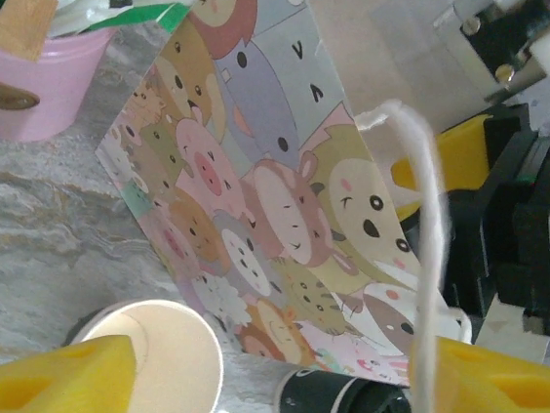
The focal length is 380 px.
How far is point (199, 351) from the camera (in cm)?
24.8
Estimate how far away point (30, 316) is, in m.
0.29
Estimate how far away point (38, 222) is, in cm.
30.1
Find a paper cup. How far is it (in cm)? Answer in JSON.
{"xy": [177, 387], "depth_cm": 25.7}
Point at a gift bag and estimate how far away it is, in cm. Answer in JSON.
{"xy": [236, 157], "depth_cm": 18.8}
